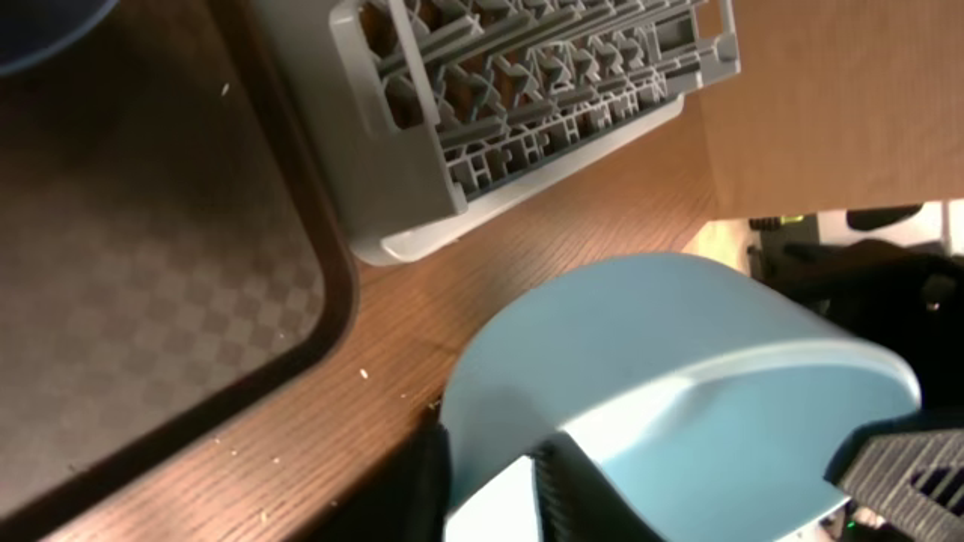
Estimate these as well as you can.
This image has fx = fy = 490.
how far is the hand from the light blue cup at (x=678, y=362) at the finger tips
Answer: 4.0 cm
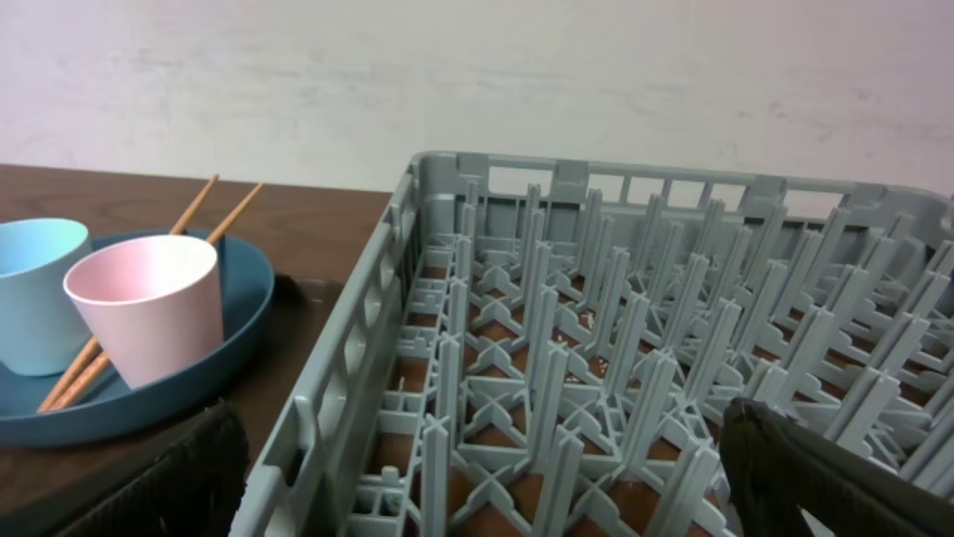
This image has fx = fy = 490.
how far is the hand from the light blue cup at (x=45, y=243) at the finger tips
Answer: 35.8 cm
